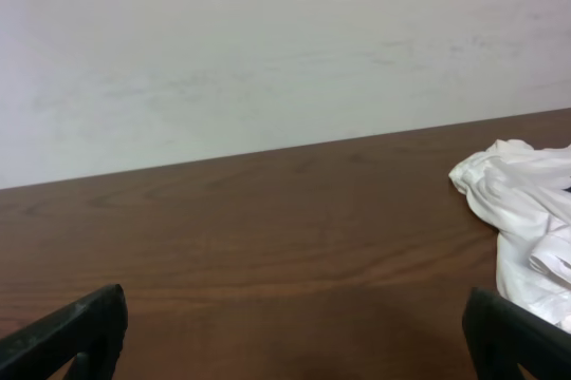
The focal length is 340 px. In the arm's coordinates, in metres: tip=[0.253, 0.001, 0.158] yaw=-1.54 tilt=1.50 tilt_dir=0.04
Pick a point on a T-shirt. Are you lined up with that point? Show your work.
T-shirt: at (562, 232)
Spot straight below the gripper: below the picture
Error right in the picture ≈ 0.200 m
Error up in the picture ≈ 0.163 m
Picture right, in the arm's axes = (cos(yaw), sin(yaw)) = (cos(-1.54), sin(-1.54)) = (0.031, -1.000)
Picture up, in the arm's axes = (-sin(yaw), cos(yaw)) = (1.000, 0.031)
Move = error right · picture right + error up · picture up = 0.200 · (0.031, -1.000) + 0.163 · (1.000, 0.031) = (0.169, -0.195) m
Goal = tip + move = (0.253, 0.001) + (0.169, -0.195) = (0.422, -0.194) m
Distance to move = √(0.169² + (-0.195)²) = 0.258 m
Lined up (within 0.02 m)? 0.258 ≥ 0.02, so no
